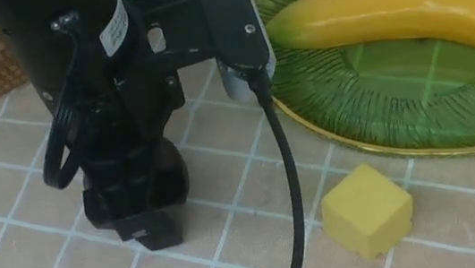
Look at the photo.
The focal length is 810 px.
Input: Would you say the yellow cube at (365, 208) is wider than 3.2 cm?
Output: Yep
